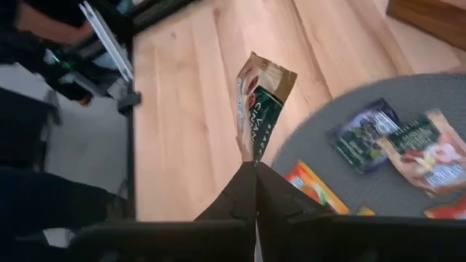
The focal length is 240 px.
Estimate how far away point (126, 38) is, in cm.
51.8
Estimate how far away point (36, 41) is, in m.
0.540
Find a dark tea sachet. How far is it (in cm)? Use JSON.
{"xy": [374, 123], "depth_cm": 26.3}
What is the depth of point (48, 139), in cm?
200.9
